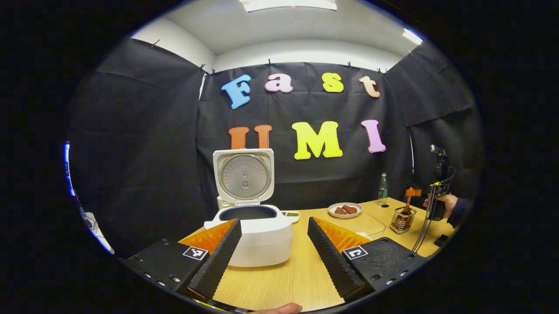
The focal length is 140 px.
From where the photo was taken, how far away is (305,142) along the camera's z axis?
2.986 feet

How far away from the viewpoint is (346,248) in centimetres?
7.3

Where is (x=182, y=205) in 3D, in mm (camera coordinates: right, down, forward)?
(-643, 354, 718)

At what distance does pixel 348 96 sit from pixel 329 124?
0.335 meters

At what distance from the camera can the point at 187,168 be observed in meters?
0.810

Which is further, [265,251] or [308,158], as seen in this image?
[308,158]

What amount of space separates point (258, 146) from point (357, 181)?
2.385 ft

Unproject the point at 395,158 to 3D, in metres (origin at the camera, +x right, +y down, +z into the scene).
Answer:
(0.846, -0.001, 0.758)

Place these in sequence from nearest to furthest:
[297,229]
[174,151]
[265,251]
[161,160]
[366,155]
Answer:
1. [265,251]
2. [297,229]
3. [161,160]
4. [174,151]
5. [366,155]

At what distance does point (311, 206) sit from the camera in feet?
2.815

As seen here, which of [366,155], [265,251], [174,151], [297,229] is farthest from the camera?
[366,155]

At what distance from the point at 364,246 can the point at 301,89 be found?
1.091 metres

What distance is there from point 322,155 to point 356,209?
445mm

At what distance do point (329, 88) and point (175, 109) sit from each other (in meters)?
1.162

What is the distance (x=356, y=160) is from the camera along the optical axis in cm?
83.9

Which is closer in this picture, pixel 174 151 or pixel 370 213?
pixel 370 213

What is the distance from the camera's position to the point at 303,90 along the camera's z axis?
3.023 feet

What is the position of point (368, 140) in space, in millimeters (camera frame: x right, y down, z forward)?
(629, -148, 832)

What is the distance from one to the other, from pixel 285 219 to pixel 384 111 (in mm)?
1145

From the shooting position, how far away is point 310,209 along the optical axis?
2.556 feet

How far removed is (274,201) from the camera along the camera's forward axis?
880mm

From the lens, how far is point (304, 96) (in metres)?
0.920
